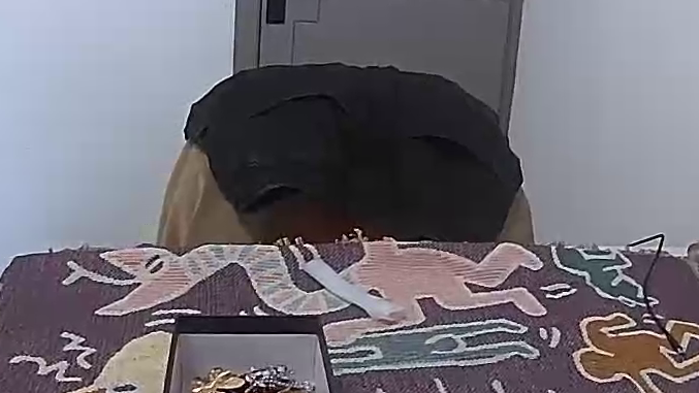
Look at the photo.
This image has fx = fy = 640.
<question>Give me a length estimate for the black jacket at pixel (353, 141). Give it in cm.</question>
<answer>48.2</answer>
